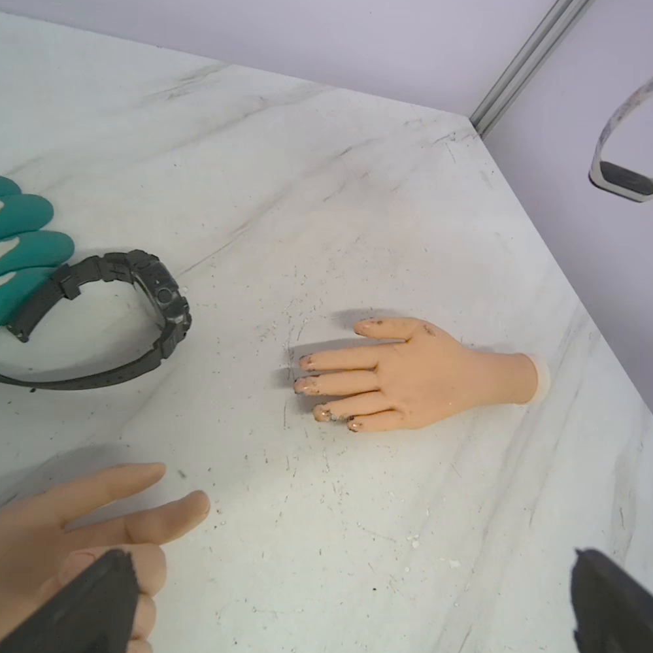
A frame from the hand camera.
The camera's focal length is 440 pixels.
The distance separating the black watch from the fingertips is 24.1 cm.
